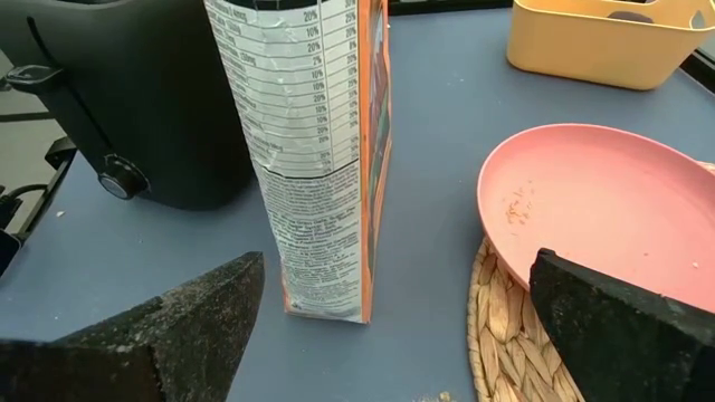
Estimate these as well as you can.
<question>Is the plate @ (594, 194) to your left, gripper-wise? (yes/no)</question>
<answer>No.</answer>
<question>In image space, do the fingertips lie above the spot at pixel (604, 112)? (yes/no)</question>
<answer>No.</answer>
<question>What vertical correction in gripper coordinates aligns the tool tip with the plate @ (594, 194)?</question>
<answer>42 millimetres down.</answer>
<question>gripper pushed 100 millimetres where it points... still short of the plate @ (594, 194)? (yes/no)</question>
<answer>Yes.</answer>
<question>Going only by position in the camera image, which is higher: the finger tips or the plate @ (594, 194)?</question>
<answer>The plate @ (594, 194).</answer>
